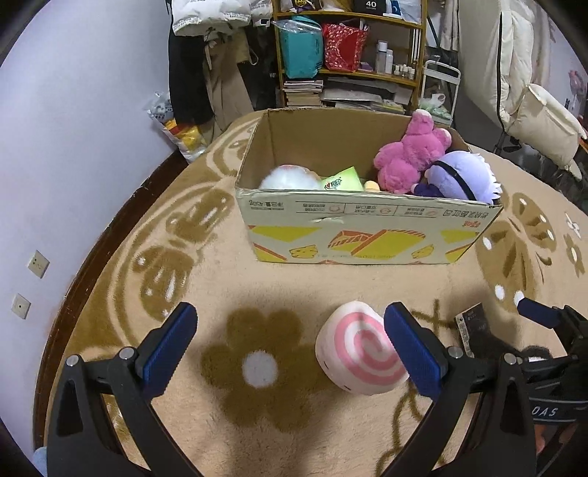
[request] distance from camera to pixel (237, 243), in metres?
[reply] The camera is 0.266 metres from pixel (237, 243).
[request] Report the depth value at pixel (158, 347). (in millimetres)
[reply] The camera is 68 millimetres from pixel (158, 347).
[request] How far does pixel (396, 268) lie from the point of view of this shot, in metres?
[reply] About 0.237 metres from the camera.
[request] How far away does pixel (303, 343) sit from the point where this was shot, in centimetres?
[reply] 19.5 centimetres, roughly.
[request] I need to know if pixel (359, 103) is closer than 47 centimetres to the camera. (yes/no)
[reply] No
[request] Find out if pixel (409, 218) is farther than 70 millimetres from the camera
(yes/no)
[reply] Yes
